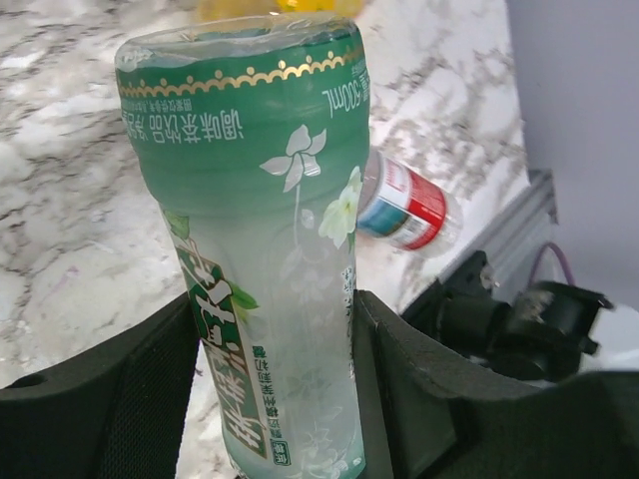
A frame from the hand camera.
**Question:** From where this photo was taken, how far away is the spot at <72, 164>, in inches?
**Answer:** The camera is 8.8 inches from the spot at <72, 164>.

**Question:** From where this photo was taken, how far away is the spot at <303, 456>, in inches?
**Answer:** The camera is 5.3 inches from the spot at <303, 456>.

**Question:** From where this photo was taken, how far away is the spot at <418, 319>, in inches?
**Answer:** The camera is 17.7 inches from the spot at <418, 319>.

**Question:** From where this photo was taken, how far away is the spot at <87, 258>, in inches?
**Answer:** The camera is 9.1 inches from the spot at <87, 258>.

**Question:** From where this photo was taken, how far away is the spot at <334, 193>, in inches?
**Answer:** The camera is 4.1 inches from the spot at <334, 193>.

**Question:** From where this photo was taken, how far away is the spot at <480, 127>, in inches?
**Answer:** The camera is 20.1 inches from the spot at <480, 127>.

